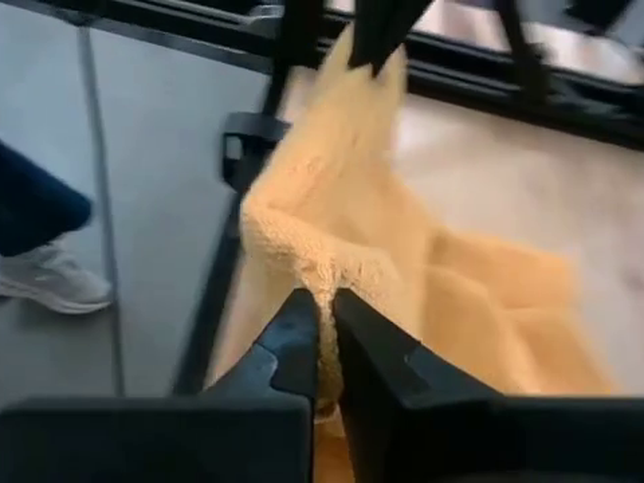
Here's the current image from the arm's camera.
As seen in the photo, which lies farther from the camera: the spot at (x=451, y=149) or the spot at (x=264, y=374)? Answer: The spot at (x=451, y=149)
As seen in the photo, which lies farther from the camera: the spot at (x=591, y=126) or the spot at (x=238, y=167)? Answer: The spot at (x=591, y=126)
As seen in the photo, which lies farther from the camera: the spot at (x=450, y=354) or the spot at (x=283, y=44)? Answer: The spot at (x=283, y=44)
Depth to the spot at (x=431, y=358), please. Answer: 72 millimeters
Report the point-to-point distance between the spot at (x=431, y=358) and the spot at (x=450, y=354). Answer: 193 millimeters
